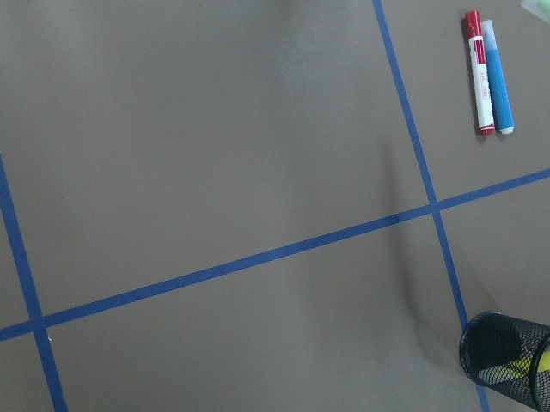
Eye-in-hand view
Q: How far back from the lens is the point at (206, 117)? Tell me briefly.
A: The depth of the point at (206, 117) is 382mm.
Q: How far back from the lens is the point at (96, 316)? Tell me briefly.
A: The depth of the point at (96, 316) is 347mm.
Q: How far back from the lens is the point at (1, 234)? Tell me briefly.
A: The depth of the point at (1, 234) is 333mm.
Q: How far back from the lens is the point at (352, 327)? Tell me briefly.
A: The depth of the point at (352, 327) is 405mm.
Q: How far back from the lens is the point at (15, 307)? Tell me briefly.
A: The depth of the point at (15, 307) is 332mm.
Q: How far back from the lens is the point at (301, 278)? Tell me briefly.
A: The depth of the point at (301, 278) is 395mm.
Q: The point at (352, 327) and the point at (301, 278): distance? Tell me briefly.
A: The distance separating the point at (352, 327) and the point at (301, 278) is roughly 75mm.
